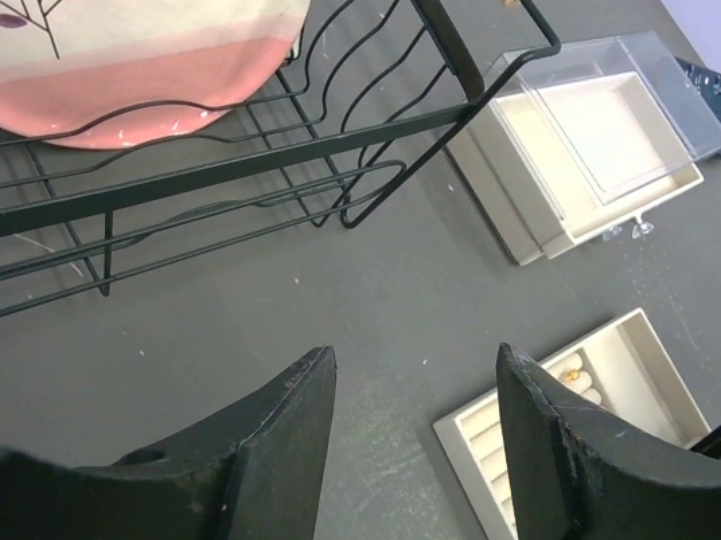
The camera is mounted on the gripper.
quick check: the dish at [76, 46] left or right of the tool tip

Left.

For this image, determine the depth of the dish at [76, 46].

272 mm.

